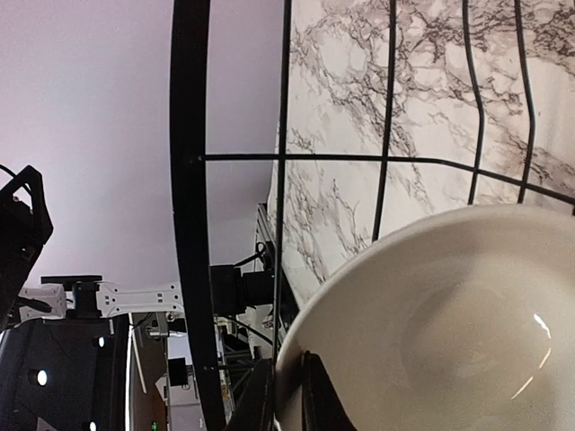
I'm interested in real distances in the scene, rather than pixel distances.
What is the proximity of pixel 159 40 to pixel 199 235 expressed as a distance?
1.602 ft

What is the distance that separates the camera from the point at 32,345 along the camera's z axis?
2635mm

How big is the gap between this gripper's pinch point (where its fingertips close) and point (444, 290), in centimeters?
6.6

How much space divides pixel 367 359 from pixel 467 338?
0.05 m

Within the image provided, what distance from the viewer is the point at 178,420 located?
288.3 cm

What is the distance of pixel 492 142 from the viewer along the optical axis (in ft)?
0.44

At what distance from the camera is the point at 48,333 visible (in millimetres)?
3007

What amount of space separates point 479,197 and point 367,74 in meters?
0.15

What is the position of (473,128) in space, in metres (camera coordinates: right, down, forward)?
(0.108, -0.047, 0.147)

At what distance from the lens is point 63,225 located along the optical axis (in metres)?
0.59

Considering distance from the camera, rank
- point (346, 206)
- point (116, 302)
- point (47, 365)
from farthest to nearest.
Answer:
point (47, 365) → point (116, 302) → point (346, 206)

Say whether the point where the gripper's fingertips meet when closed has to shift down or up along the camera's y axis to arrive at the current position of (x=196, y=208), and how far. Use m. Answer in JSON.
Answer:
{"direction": "up", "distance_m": 0.053}

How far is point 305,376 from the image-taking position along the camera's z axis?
0.08m

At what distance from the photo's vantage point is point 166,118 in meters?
0.54

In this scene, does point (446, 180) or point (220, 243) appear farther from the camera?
point (220, 243)

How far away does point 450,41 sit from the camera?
150 mm

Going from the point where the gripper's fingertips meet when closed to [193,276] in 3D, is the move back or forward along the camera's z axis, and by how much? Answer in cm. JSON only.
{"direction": "forward", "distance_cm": 5.0}

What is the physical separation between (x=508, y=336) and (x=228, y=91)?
1.855 ft

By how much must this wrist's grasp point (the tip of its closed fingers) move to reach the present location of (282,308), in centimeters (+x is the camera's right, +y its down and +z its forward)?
(0.1, 11.6, 43.2)

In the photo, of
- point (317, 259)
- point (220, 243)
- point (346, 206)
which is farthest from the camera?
point (220, 243)

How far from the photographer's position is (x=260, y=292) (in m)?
0.53

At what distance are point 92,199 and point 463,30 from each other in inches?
26.74

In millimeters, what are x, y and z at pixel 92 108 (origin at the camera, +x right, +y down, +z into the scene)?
(-354, -198, 489)

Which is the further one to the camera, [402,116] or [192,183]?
[402,116]

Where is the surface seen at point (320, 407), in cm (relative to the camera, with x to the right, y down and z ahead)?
(1.0, 4.6, 6.4)

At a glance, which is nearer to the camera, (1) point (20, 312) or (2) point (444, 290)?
(2) point (444, 290)

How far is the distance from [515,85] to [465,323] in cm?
11.7
